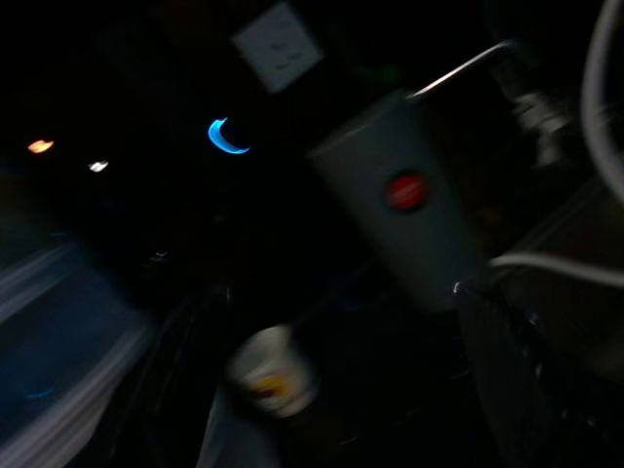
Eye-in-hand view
* **camera depth of the spot at (274, 30):** 52.7 cm.
* **the spot at (411, 294) range from camera:** 50.7 cm.
* **depth reading for the spot at (479, 352):** 9.4 cm.
* **measured depth of the spot at (371, 120):** 40.4 cm.
* **the spot at (543, 136) z distance from camera:** 55.9 cm.
* **true distance the spot at (543, 136) to the spot at (412, 410):** 41.7 cm.
